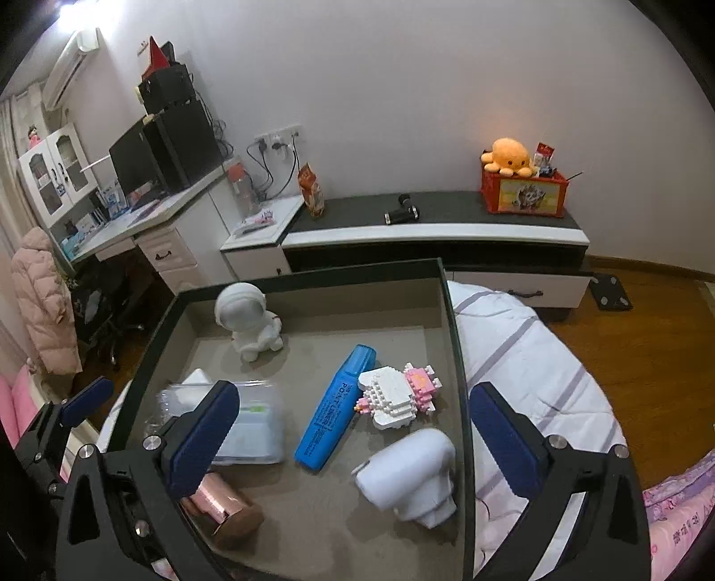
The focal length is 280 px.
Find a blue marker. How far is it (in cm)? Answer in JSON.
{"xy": [336, 409], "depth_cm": 18.7}
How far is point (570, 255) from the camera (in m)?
0.769
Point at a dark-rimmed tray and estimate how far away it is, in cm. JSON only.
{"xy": [452, 322], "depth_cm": 17.5}
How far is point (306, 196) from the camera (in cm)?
105.7
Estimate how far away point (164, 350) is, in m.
0.239
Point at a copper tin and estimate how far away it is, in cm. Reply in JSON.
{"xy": [224, 510], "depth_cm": 12.0}
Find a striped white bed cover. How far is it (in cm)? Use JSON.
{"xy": [527, 358], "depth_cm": 19.1}
